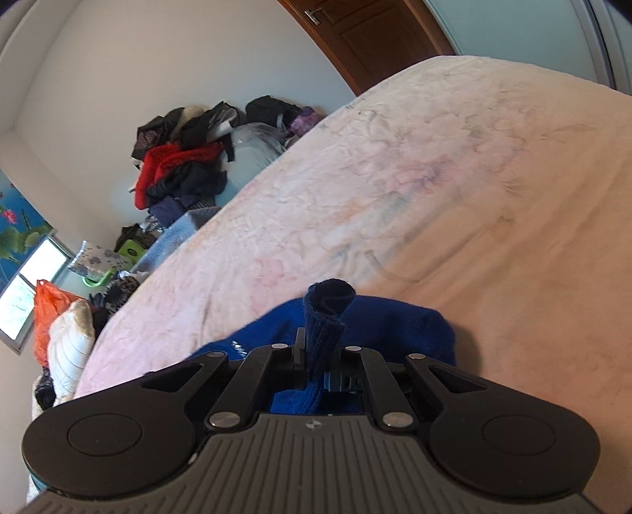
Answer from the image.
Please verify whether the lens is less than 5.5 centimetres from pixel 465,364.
No.
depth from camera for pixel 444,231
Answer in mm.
192 millimetres.
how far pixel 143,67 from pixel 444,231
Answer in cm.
253.9 centimetres.
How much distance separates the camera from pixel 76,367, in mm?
681 millimetres.
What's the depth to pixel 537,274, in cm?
12.7 centimetres.
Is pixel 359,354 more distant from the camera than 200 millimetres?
No.
